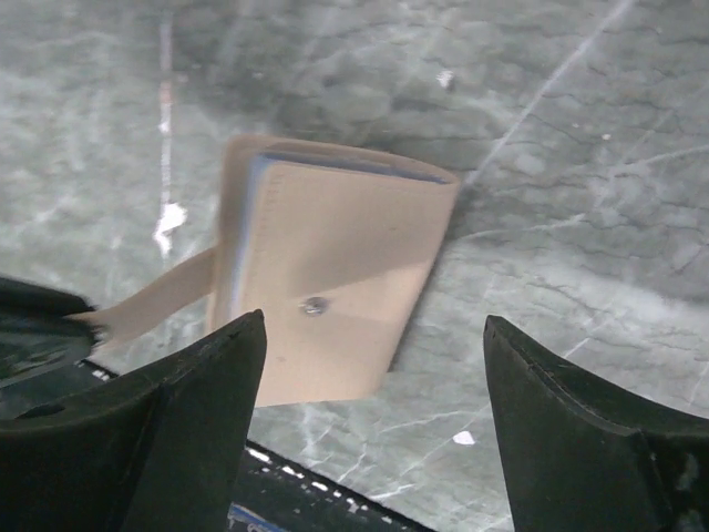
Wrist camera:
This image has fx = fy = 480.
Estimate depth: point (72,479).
6.3 cm

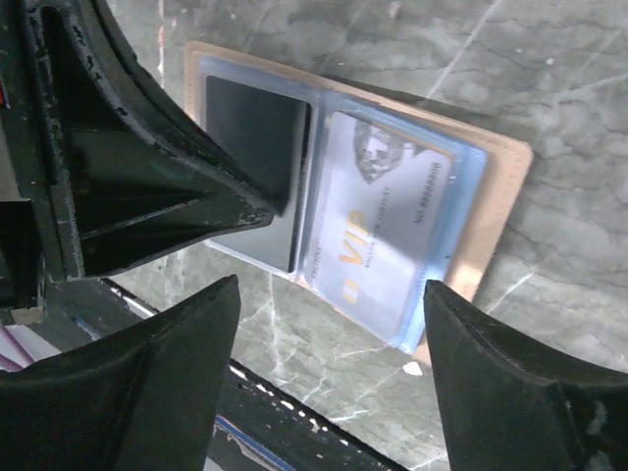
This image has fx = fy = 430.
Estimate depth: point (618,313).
14.8 cm

